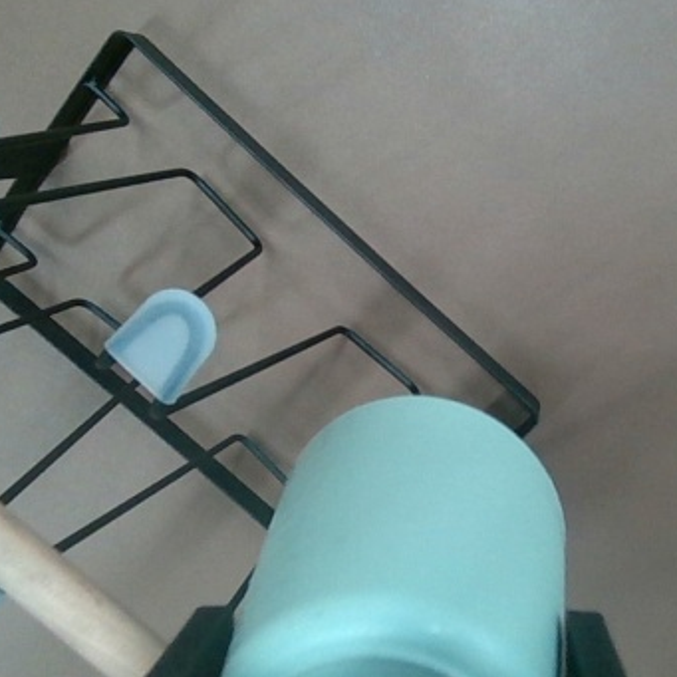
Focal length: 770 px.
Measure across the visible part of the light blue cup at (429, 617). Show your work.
True size: about 5.8 cm
Edge pixels: (241, 617), (560, 617)
Apparent size = 560 - 241 = 319 px
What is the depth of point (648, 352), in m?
0.31
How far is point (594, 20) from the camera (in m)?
0.28
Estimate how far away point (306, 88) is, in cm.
30.2
